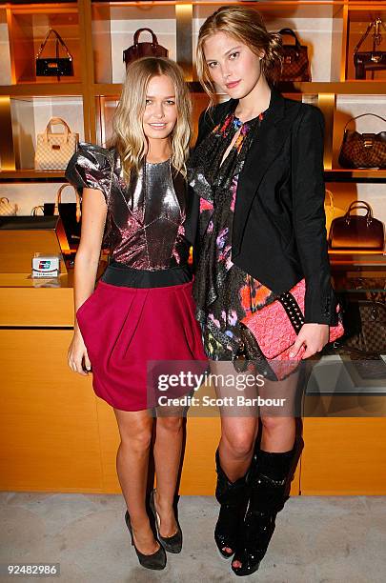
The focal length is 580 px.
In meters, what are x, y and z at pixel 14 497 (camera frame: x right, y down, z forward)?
(-0.75, 0.87, 2.44)

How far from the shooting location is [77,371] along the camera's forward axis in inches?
76.7

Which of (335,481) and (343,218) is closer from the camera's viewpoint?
(335,481)

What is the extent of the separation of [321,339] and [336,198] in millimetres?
1575

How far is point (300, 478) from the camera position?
2414 millimetres

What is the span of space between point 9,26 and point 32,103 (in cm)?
39

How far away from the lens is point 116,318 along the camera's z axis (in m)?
1.83

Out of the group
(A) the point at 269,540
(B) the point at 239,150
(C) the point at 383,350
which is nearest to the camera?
(B) the point at 239,150

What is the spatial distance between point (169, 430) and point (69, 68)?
188cm

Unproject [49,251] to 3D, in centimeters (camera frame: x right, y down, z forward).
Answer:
(-62, -18, 251)

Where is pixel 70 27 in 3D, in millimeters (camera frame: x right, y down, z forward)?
(-611, -1315, 2887)

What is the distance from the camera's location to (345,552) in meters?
2.13

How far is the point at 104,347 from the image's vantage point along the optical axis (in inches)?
73.5

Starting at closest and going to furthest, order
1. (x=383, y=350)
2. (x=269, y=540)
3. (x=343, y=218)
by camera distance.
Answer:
1. (x=269, y=540)
2. (x=383, y=350)
3. (x=343, y=218)

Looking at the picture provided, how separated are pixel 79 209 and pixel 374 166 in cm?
147

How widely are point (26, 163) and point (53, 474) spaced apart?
160 centimetres

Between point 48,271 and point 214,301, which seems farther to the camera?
point 48,271

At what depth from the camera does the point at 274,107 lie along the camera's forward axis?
1.69m

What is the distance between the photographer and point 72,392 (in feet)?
7.61

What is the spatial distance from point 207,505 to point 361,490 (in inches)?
25.5

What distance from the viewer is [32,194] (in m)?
3.21

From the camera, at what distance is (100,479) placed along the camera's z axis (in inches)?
95.5

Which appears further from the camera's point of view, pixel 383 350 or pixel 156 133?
pixel 383 350
